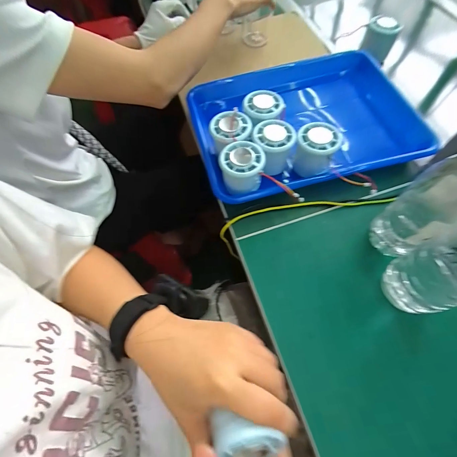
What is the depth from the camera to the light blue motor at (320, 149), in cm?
35.4
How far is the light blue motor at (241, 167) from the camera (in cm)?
34.0
